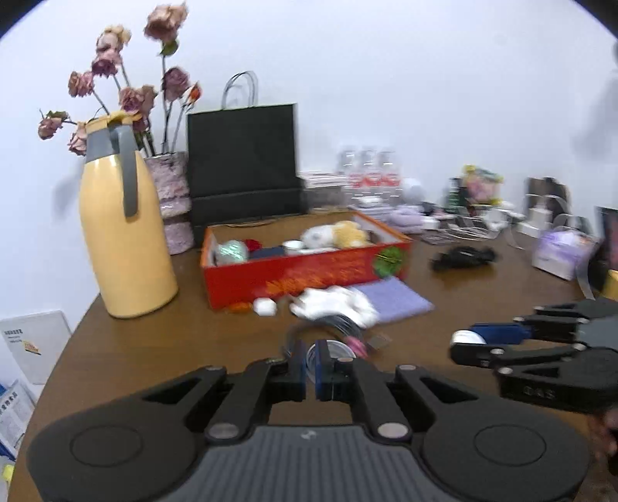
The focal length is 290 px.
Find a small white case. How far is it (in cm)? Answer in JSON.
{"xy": [265, 307], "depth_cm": 39.4}
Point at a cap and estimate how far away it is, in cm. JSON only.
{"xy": [468, 337], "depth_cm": 19.8}
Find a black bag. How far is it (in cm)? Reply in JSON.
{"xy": [243, 162], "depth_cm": 58.6}
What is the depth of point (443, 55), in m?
0.65
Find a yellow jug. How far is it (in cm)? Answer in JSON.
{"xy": [124, 232], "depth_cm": 33.6}
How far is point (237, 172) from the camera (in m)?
0.59
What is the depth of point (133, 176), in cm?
30.2
